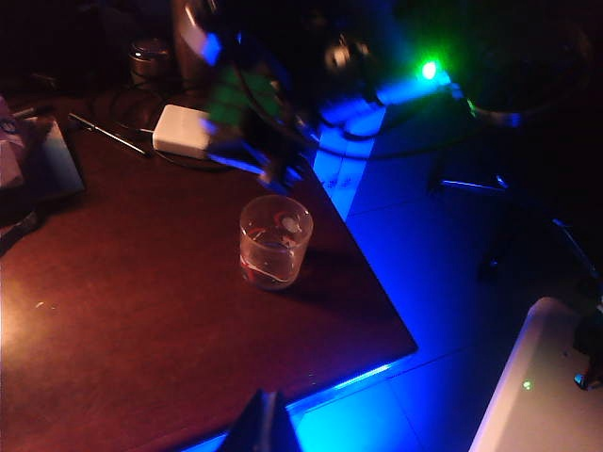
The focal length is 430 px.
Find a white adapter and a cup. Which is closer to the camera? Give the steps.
White adapter: pixel (183, 131), depth ~ 61.9 cm
Cup: pixel (277, 225), depth ~ 49.7 cm
Comparison: 49.7 < 61.9
Answer: cup
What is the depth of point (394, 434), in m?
1.20
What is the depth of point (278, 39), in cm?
28.6
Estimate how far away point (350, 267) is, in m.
0.56
